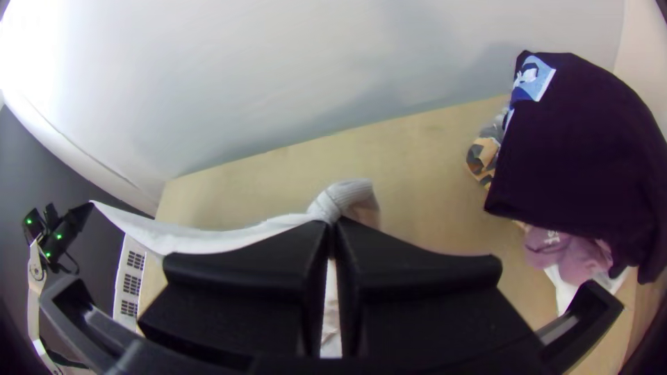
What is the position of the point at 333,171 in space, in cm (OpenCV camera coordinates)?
(-0.2, 2.2, 41.0)

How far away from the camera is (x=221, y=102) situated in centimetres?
45.1

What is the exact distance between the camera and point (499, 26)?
276mm

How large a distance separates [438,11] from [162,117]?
62.6cm

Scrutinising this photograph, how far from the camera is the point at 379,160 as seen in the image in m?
0.378

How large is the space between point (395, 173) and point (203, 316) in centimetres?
34.2

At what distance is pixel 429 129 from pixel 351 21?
20.7 cm

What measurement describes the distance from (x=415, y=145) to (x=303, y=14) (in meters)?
0.264

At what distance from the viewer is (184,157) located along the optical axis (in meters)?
0.623

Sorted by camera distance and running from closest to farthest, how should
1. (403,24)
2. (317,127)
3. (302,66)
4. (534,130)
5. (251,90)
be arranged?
(534,130), (403,24), (302,66), (251,90), (317,127)

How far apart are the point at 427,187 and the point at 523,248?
164 millimetres

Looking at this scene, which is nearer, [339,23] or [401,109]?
[339,23]

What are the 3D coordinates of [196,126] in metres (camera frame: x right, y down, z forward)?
(-0.335, -0.079, 0.512)

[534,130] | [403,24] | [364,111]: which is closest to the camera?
[534,130]

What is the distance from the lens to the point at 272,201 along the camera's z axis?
43.9cm

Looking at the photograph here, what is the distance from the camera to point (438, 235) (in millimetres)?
276

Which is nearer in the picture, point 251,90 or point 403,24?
point 403,24

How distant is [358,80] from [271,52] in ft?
0.521

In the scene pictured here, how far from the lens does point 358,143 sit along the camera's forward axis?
1.363 feet

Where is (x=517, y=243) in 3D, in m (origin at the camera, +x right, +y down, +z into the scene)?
(0.226, 0.104, 0.217)

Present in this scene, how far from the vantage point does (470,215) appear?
10.55 inches

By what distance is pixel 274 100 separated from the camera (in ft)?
1.469
